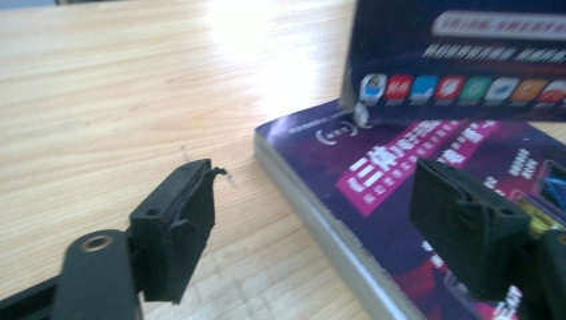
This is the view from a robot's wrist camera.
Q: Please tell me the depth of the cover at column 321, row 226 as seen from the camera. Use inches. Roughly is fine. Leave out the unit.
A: 6
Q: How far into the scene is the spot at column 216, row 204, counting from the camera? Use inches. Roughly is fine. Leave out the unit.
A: 7
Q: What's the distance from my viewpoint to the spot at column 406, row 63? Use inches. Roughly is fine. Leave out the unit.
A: 6
